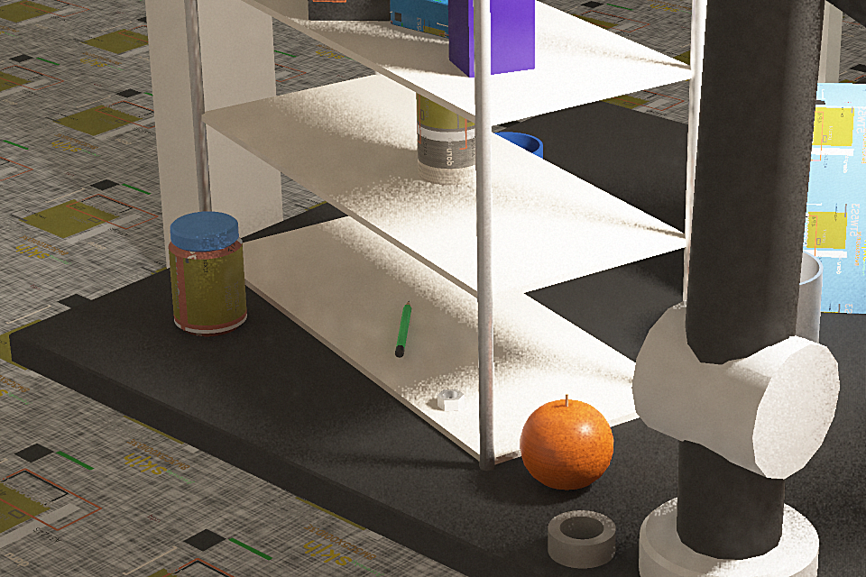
Q: What is the depth value of the surface at (390, 449)?
A: 1.68 m
Q: What's the depth to the jar located at (207, 273)?
A: 1.84 m
Q: what depth is the pencil located at (403, 330) at
A: 1.85 m
Q: Does the camera see the surface at (33, 169) from a shorter distance than the surface at (515, 517)? Return a boolean.
A: false
Q: distance from camera to the nut located at (450, 399)?
A: 1.72 m
